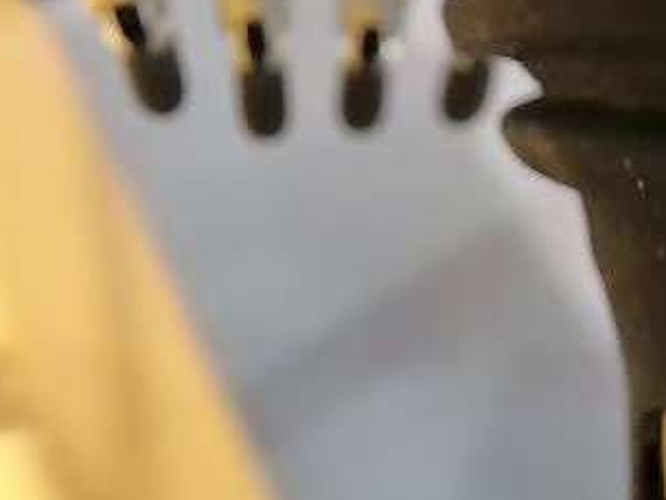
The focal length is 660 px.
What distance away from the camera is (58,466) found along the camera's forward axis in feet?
0.553

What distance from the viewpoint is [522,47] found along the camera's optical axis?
0.221 ft

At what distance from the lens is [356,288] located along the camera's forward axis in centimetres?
64.9

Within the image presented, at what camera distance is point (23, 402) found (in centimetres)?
16.9

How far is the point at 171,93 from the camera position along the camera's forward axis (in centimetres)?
15.2

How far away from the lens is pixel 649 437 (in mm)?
74

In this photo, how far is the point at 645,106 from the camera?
0.197ft

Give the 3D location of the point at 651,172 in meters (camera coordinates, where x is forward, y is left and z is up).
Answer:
(0.059, -0.028, 0.007)

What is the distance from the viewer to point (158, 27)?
0.134 m

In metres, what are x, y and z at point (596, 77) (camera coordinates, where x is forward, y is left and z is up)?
(0.062, -0.024, 0.015)

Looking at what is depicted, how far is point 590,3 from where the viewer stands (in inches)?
2.27
